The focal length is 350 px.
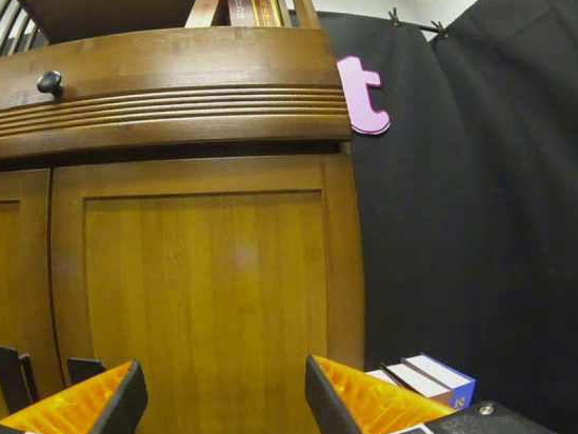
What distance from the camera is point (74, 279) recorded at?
0.814ft

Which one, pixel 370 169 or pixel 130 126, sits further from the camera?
pixel 370 169

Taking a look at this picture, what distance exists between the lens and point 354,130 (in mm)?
891

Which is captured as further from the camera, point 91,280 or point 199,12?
point 199,12

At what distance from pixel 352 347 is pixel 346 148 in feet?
0.669

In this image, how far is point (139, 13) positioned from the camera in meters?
0.614

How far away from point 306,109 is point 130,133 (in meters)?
0.163

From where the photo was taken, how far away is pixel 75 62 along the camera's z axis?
0.262 metres

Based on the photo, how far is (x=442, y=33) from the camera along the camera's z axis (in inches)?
40.24

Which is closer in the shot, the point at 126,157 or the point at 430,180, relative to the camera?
the point at 126,157

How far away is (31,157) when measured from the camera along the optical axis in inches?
9.78

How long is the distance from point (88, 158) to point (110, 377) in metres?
0.238

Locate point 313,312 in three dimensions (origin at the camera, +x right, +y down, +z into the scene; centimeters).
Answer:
(2.3, 9.2, 28.0)

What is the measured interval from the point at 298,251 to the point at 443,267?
0.756 metres

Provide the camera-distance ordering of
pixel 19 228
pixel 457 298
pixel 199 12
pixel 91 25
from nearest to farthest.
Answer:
1. pixel 19 228
2. pixel 199 12
3. pixel 91 25
4. pixel 457 298

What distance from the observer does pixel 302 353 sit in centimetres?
27.4

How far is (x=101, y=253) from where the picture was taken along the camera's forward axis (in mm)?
257

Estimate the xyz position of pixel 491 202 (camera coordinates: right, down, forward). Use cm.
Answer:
(62.7, -4.1, 89.6)

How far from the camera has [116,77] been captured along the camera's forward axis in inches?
10.56

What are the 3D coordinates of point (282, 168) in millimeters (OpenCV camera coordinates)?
(-5, -48, 291)

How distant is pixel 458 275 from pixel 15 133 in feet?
3.424

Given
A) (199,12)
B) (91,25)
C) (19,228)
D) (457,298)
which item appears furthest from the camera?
(457,298)

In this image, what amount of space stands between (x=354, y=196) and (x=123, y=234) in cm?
20.5
